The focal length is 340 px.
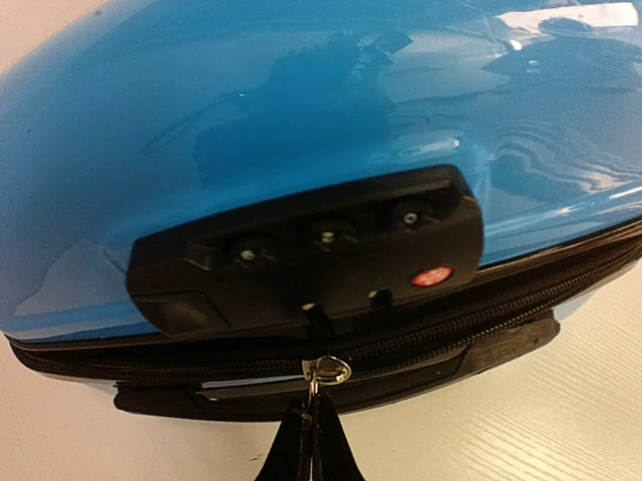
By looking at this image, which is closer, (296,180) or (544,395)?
(296,180)

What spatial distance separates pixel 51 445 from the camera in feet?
0.687

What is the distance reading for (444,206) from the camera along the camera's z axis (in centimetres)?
6.9

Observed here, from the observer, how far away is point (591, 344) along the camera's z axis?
180 millimetres

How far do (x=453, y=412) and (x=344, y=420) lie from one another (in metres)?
0.071

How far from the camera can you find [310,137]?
6.7cm

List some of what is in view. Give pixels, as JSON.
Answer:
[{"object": "black combination lock", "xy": [311, 250]}, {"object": "black zipper band", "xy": [522, 306]}]

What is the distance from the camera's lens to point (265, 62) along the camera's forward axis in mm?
57

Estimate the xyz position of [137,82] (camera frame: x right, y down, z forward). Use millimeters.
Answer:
(-35, -31, 59)

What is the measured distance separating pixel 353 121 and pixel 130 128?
0.048 metres

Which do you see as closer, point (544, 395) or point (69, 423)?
point (544, 395)

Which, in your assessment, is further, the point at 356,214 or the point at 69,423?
the point at 69,423

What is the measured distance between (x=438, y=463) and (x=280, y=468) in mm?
164

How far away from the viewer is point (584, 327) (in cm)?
18.9

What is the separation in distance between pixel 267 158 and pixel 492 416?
208 millimetres

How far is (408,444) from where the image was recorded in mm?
178

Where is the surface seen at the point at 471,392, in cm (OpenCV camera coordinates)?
(10.4, 10.2, 18.8)

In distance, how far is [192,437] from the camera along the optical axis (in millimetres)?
206
